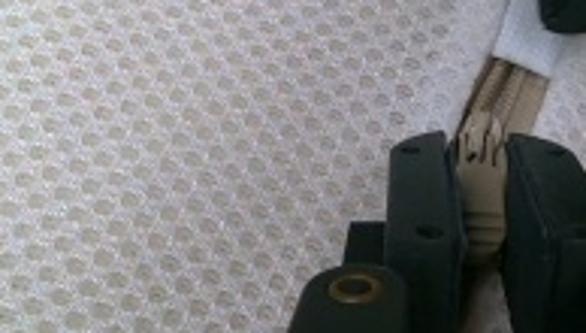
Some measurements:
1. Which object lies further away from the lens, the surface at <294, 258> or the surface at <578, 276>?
the surface at <294, 258>
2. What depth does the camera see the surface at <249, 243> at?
11.4 cm
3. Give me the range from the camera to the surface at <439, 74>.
12.0 cm
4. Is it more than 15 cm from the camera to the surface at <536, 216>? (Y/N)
N
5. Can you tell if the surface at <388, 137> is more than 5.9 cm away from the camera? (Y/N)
Y
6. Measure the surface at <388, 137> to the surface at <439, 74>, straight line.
1.6 cm
